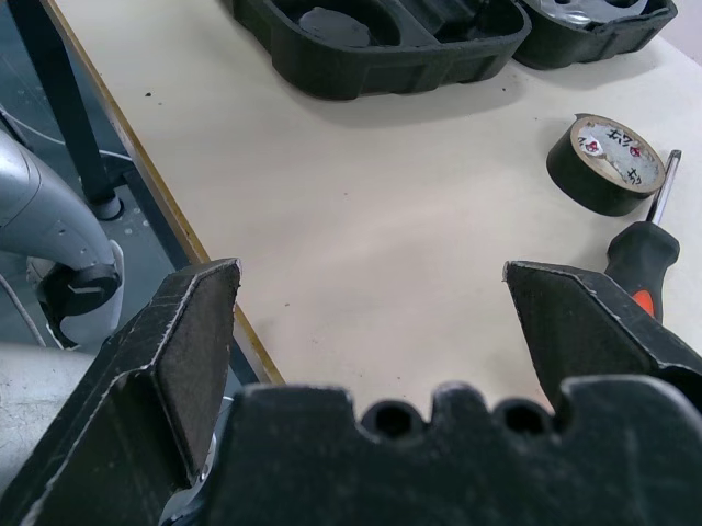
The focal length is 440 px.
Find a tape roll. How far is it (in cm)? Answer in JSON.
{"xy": [600, 163], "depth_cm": 20.8}
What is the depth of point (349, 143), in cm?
19.0
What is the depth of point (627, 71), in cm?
30.4
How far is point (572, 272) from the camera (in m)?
0.079
